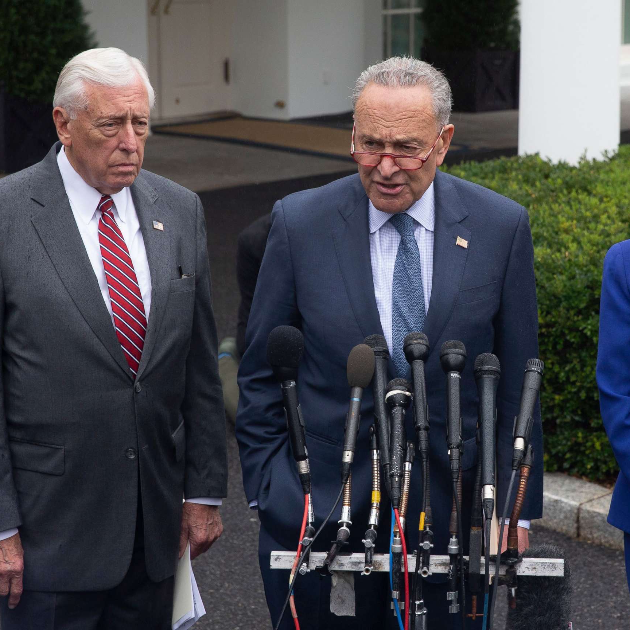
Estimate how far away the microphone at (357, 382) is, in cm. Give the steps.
Edges: (353, 347), (346, 481)
Real size parallel to the image plane ~ 27.0 cm
Size in the image = sqrt((353 - 346)**2 + (481 - 347)**2) = 134 px
Focal length ~ 1140 px
Distance = focal length * real size / size in the image = 1140 * 27.0 / 134 = 229.7 cm
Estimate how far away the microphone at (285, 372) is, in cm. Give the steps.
Edges: (296, 328), (304, 493)
Real size parallel to the image plane ~ 34.8 cm
Size in the image = sqrt((304 - 296)**2 + (493 - 328)**2) = 165 px
Distance = focal length * real size / size in the image = 1140 * 34.8 / 165 = 240.4 cm
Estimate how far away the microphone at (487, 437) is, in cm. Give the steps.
Edges: (486, 353), (486, 520)
Real size parallel to the image plane ~ 32.9 cm
Size in the image = 520 - 353 = 167 px
Distance = focal length * real size / size in the image = 1140 * 32.9 / 167 = 224.6 cm
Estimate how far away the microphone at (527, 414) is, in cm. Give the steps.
Edges: (536, 358), (515, 470)
Real size parallel to the image plane ~ 22.7 cm
Size in the image = sqrt((536 - 515)**2 + (470 - 358)**2) = 114 px
Distance = focal length * real size / size in the image = 1140 * 22.7 / 114 = 227.0 cm
